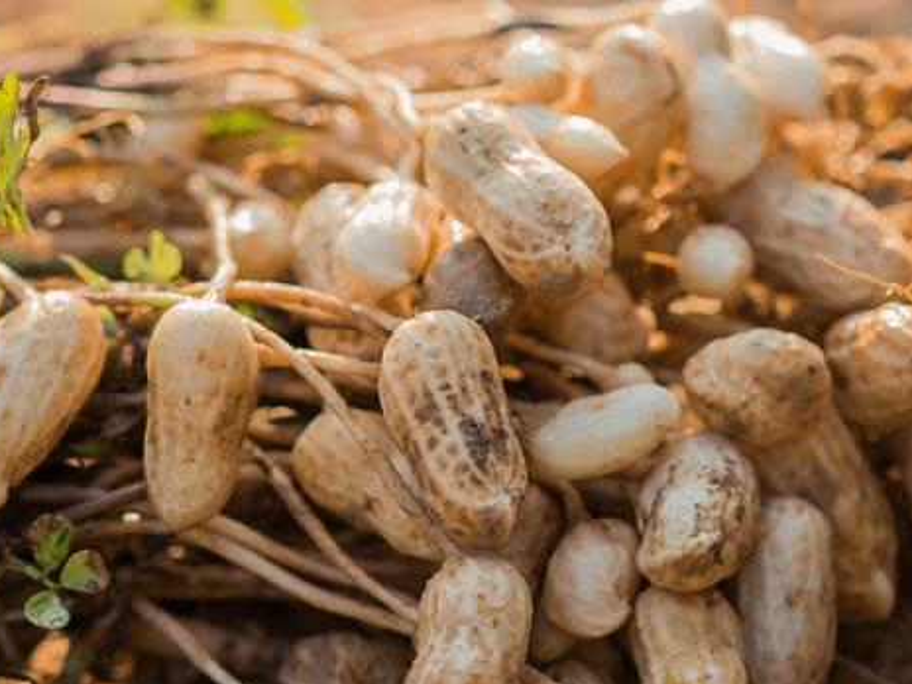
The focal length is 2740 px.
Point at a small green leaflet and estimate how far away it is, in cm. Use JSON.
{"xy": [8, 150], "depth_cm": 42.3}
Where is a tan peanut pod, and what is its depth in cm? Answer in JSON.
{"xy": [789, 614], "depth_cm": 44.0}
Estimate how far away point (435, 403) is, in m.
0.417
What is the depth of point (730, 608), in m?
0.437
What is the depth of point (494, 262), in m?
0.439
